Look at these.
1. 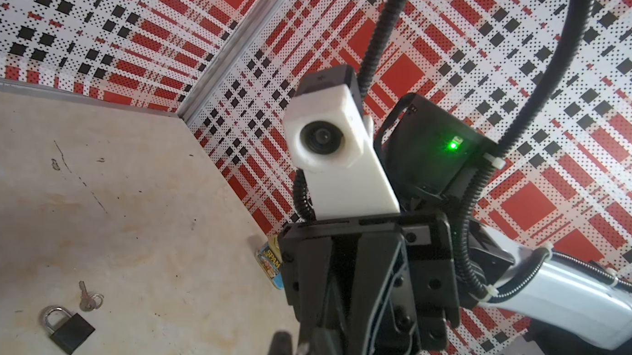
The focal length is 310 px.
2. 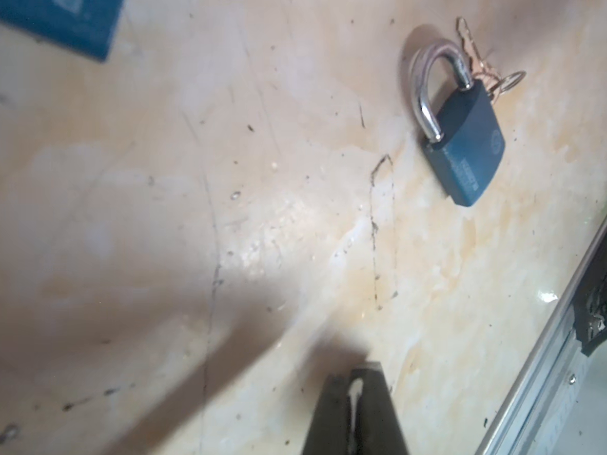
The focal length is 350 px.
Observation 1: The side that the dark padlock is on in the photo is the left.
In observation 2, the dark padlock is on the right.
